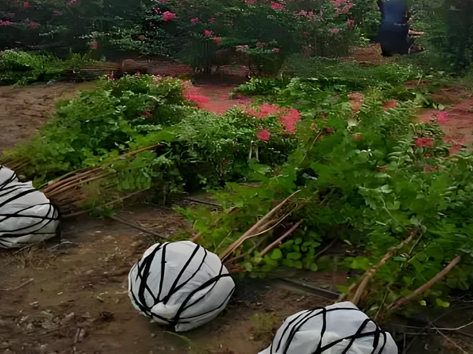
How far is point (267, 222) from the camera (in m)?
1.942
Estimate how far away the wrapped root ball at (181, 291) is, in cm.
166.2
